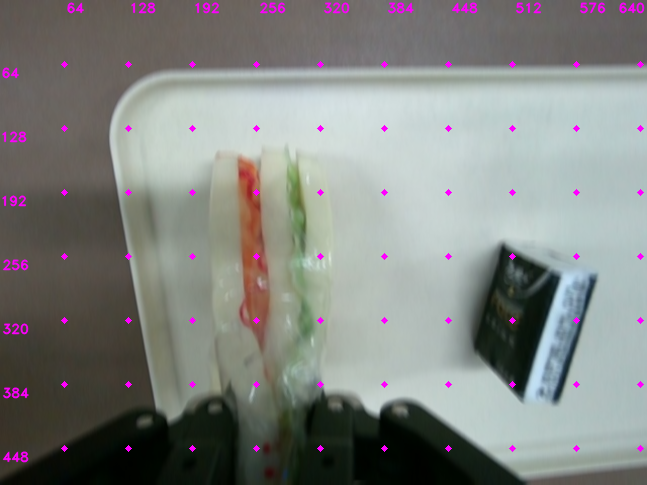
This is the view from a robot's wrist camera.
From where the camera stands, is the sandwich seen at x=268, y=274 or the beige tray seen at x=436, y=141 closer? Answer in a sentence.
The closer one is the sandwich.
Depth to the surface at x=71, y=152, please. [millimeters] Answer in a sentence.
The surface at x=71, y=152 sits about 198 mm away.
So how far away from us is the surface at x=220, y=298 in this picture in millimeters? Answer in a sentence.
It's 134 mm away.
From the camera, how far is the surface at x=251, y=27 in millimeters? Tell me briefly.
191 mm from the camera.
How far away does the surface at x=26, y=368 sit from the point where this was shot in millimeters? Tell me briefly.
About 226 mm from the camera.
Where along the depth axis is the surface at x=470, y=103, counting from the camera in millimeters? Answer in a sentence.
Its depth is about 212 mm.
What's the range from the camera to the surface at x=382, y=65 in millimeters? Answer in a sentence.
It's about 202 mm away.
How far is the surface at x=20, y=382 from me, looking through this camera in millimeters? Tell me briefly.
Around 228 mm.
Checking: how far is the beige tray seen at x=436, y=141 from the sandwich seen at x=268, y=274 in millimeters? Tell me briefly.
Around 133 mm, point to point.
